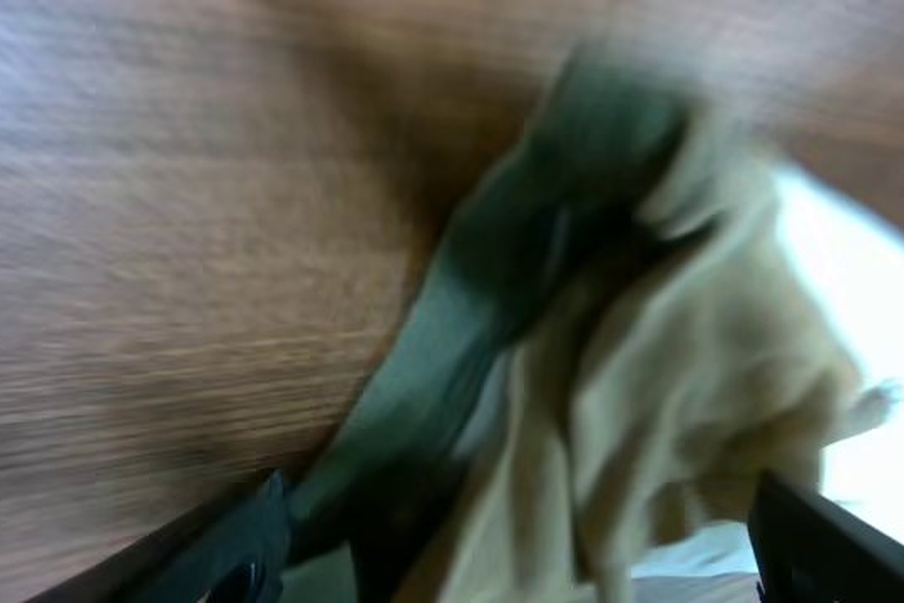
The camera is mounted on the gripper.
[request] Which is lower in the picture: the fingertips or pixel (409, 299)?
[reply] The fingertips.
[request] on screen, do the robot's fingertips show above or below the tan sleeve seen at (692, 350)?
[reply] Below.
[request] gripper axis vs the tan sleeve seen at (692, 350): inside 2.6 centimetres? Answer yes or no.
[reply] No.
